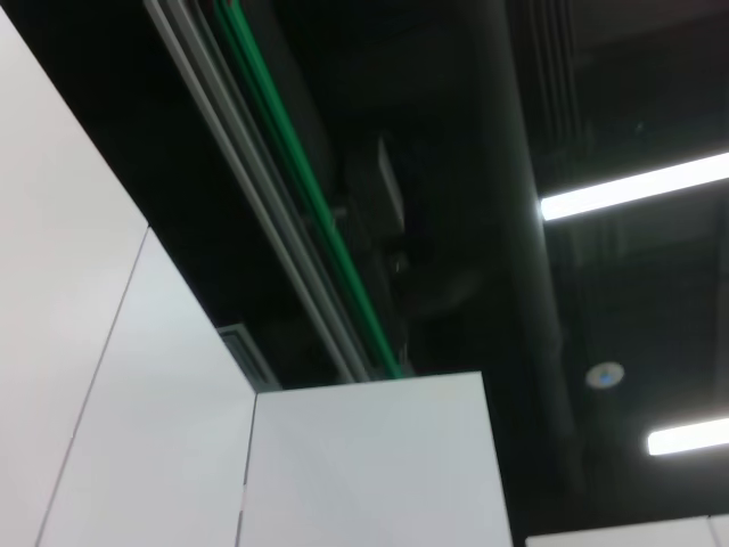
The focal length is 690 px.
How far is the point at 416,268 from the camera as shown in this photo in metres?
3.310

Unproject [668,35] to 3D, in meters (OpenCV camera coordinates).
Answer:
(1.174, -0.910, 2.646)

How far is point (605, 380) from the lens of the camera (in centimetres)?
401.0

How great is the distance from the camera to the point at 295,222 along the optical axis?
9.217 feet

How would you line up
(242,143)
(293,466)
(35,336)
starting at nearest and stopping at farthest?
1. (35,336)
2. (293,466)
3. (242,143)

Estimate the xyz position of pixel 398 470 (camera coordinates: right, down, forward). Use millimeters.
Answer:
(63, 295, 1061)

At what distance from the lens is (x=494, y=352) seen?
3.674 meters

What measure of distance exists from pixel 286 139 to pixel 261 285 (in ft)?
2.238

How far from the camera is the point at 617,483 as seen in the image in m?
4.505

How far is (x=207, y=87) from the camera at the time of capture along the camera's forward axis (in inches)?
93.20

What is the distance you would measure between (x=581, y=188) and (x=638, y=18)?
69.8cm

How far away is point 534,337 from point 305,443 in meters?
2.646

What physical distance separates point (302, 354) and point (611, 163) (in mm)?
1606

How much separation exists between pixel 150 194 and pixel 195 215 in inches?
7.25

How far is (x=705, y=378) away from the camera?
399.0 cm

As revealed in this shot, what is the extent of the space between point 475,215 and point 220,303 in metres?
1.194

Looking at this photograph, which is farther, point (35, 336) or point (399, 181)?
point (399, 181)

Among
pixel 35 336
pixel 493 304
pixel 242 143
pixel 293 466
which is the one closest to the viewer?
pixel 35 336

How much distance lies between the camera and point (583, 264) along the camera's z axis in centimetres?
345.2

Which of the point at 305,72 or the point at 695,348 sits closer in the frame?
the point at 305,72

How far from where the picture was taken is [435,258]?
10.684 ft

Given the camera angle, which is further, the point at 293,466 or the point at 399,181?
the point at 399,181

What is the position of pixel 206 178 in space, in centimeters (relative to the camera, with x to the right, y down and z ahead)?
(-57.0, -37.4, 264.0)
